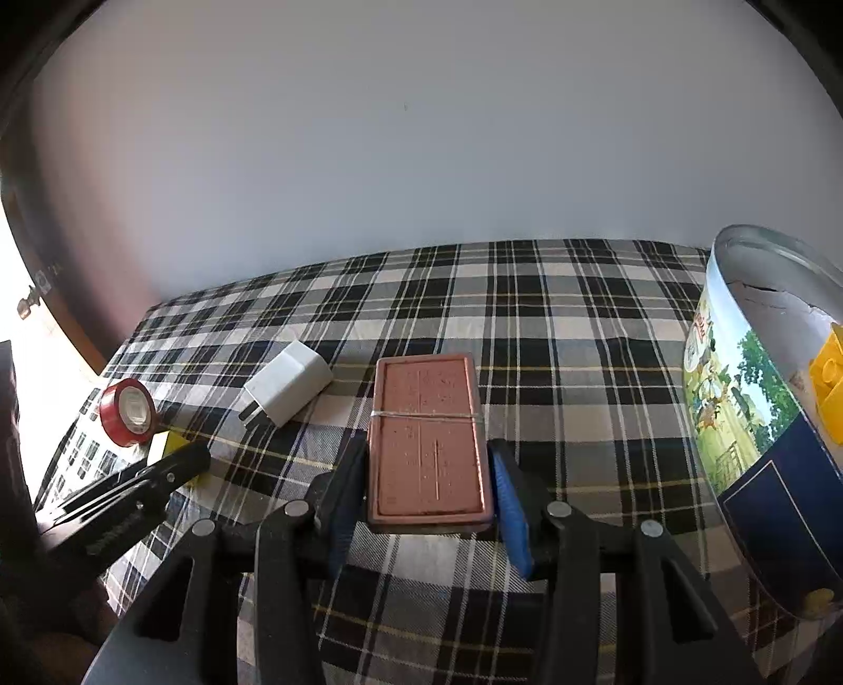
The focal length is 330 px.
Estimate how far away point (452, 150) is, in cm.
22.9
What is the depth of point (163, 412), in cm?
21.3
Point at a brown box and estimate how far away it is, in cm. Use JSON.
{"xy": [428, 462], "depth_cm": 10.5}
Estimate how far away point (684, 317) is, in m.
0.17
